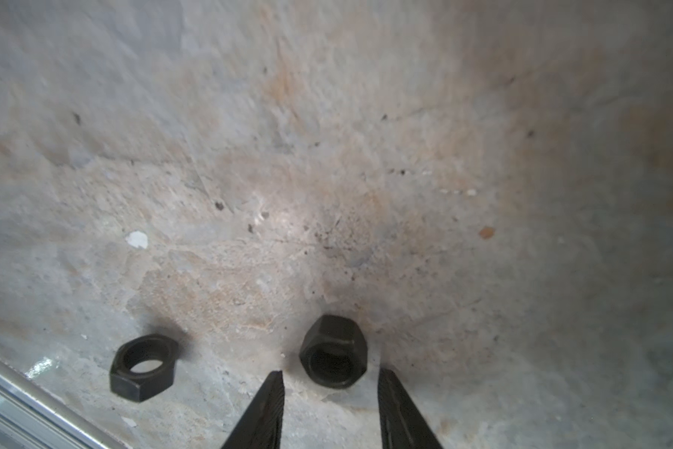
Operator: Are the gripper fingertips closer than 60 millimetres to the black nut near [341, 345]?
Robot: Yep
